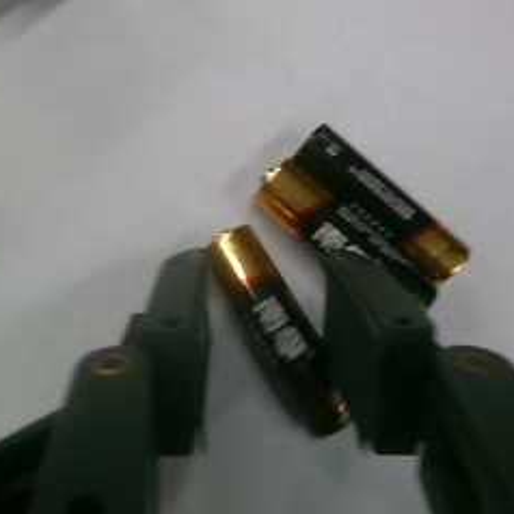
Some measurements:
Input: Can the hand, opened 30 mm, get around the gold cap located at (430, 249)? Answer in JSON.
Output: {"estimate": true}
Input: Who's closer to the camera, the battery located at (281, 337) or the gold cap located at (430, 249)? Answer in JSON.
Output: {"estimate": "battery"}
